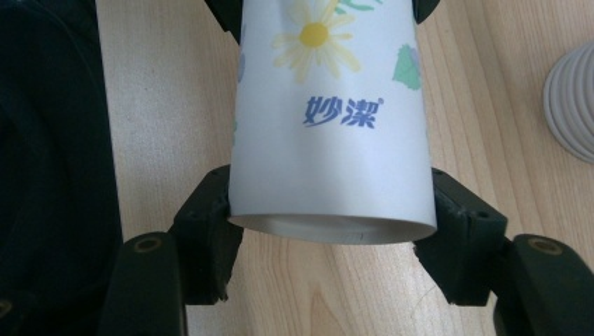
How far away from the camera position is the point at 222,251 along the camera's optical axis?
7.6cm

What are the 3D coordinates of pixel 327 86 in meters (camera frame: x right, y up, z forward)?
(0.006, 0.017, 0.063)

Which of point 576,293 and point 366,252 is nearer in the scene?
point 576,293

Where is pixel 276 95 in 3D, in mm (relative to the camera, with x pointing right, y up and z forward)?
(-4, 16, 66)

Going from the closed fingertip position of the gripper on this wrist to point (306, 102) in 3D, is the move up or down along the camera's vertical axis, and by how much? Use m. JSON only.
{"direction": "up", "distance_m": 0.020}

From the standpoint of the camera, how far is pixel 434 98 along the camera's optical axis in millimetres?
177

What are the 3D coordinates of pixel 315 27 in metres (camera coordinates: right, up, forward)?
(0.004, 0.030, 0.064)

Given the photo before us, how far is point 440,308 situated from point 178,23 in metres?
0.223

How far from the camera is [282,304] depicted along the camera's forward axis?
0.545 feet

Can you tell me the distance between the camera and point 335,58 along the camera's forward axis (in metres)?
0.063

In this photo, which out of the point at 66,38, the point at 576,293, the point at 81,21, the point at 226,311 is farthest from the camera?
the point at 81,21

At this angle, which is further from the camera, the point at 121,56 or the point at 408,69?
the point at 121,56

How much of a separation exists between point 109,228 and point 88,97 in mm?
107

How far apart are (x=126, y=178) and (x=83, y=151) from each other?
91 mm

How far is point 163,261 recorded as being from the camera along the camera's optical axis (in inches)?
2.39

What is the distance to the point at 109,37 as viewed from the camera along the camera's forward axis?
182 millimetres

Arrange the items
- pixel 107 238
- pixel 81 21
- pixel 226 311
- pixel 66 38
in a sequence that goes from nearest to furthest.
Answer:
pixel 226 311, pixel 107 238, pixel 66 38, pixel 81 21

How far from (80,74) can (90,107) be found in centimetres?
2.9

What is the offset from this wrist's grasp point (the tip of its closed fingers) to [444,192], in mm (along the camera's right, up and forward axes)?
(30, 0, -34)

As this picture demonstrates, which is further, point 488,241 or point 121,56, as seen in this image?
point 121,56

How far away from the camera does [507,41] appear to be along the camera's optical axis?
18.0 cm

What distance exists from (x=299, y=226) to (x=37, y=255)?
0.722ft

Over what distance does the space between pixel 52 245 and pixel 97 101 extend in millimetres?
114

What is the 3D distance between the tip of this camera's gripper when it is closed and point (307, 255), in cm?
7.0

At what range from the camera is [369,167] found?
6.2 centimetres

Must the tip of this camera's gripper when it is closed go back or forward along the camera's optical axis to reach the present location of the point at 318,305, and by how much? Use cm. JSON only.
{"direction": "forward", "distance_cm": 5.3}

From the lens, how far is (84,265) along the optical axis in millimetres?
222
